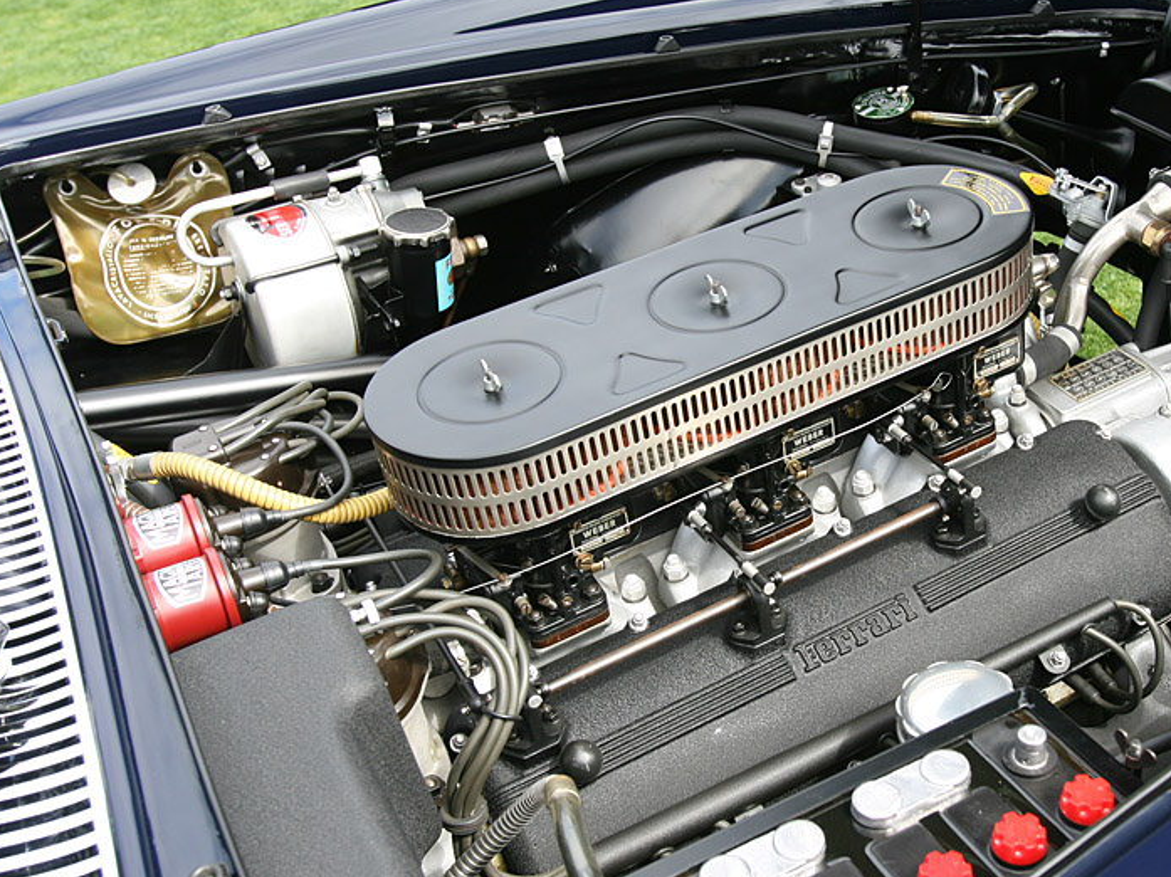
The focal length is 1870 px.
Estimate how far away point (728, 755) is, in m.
1.421
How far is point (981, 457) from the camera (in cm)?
164.1
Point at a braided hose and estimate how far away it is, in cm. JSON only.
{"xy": [257, 489], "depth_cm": 147.4}
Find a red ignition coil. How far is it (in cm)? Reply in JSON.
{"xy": [194, 598], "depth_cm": 129.2}
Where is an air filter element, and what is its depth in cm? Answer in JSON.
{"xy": [696, 348], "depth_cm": 142.7}
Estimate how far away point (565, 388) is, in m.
1.395
